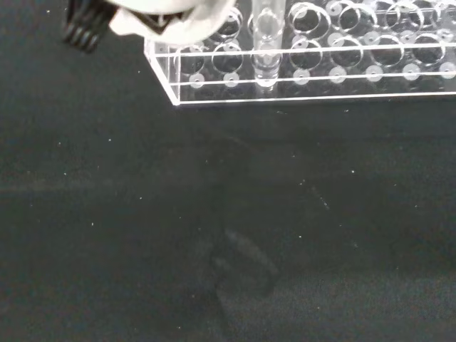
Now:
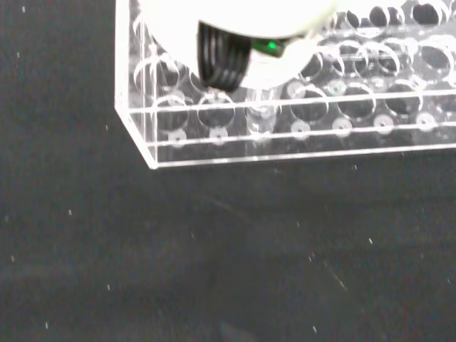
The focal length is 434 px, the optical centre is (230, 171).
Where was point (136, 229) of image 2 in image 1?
[162, 154]
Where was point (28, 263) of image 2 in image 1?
[78, 177]
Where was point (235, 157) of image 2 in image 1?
[245, 98]
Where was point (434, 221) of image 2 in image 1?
[410, 157]
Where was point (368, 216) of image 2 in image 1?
[353, 151]
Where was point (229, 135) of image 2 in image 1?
[239, 78]
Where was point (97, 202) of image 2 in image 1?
[131, 132]
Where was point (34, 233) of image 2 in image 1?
[82, 154]
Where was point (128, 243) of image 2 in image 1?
[155, 165]
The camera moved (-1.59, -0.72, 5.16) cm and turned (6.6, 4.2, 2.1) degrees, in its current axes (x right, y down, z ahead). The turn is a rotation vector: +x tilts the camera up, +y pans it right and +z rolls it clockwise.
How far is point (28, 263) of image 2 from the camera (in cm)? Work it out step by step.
Same point in image 1: (78, 177)
Lens distortion: small
Corrected for the turn = (78, 177) rotated by (-6.6, -4.2, -2.1) degrees = (41, 235)
Parallax in y = 235 - 263 = -28 px
Pixels from centre = 235 - 171 = 64 px
Depth = (focal length × move down - pixels from centre × move ahead) / parallax = (434 × (-0.72) - 64 × 5.16) / (-28) = (-312.48 - 330.24) / (-28) = -642.72 / (-28) = 23.0 cm
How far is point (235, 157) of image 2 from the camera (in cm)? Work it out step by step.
Same point in image 1: (245, 98)
Lens distortion: small
Corrected for the turn = (245, 98) rotated by (-6.6, -4.2, -2.1) degrees = (211, 149)
Parallax in x = 211 - 235 = -24 px
Pixels from centre = 211 - 230 = -19 px
Depth = (focal length × move right - pixels from centre × move ahead) / parallax = (434 × (-1.59) - (-19) × 5.16) / (-24) = (-690.06 - (-98.04)) / (-24) = -592.02 / (-24) = 24.7 cm
